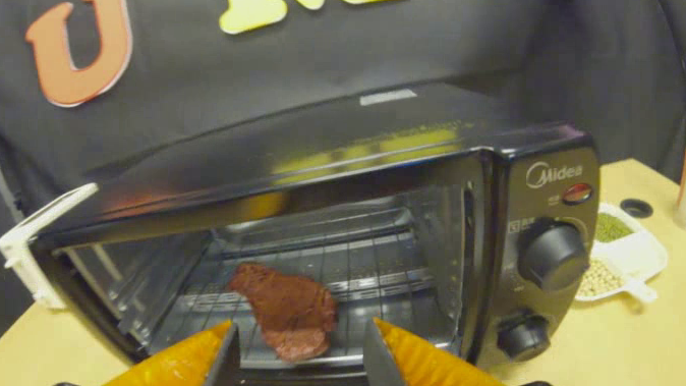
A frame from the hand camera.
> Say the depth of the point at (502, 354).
approx. 16.7 cm
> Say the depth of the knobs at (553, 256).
approx. 12.0 cm
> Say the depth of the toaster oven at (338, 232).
approx. 35.8 cm
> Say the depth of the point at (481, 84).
approx. 49.8 cm
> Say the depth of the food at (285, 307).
approx. 22.1 cm
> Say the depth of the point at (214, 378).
approx. 8.9 cm
